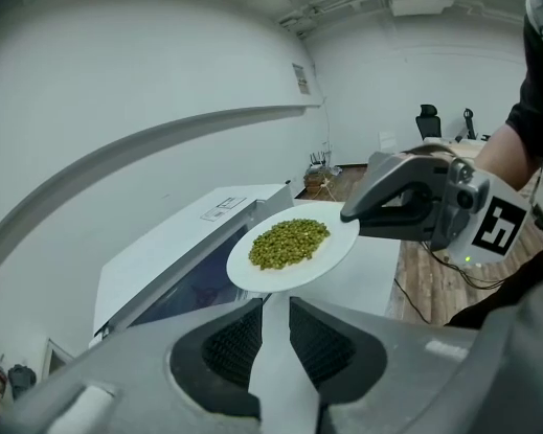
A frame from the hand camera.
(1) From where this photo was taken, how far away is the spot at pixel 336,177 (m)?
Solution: The spot at pixel 336,177 sits about 3.041 m away.
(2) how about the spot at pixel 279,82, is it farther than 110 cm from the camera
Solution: Yes
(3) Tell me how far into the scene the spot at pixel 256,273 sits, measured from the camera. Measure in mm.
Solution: It's 138 mm away.
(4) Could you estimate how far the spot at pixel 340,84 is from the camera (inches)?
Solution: The camera is 94.7 in from the spot at pixel 340,84.
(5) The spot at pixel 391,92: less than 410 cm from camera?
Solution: Yes
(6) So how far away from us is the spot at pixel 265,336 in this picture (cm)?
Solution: I'd say 31.0 cm.
